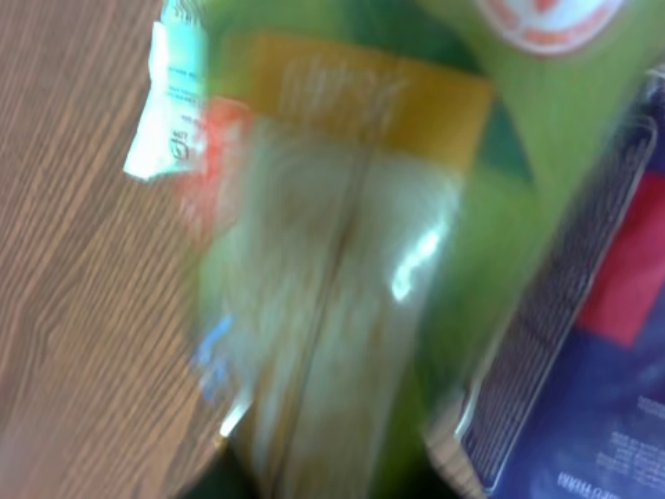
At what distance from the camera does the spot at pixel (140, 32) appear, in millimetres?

171 millimetres

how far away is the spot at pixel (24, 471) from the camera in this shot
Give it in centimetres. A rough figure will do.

26 centimetres

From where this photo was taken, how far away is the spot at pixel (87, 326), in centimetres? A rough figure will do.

22 centimetres

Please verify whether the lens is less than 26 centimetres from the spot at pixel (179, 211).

Yes

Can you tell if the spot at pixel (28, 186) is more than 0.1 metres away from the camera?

Yes

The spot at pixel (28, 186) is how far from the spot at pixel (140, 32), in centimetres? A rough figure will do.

9 centimetres

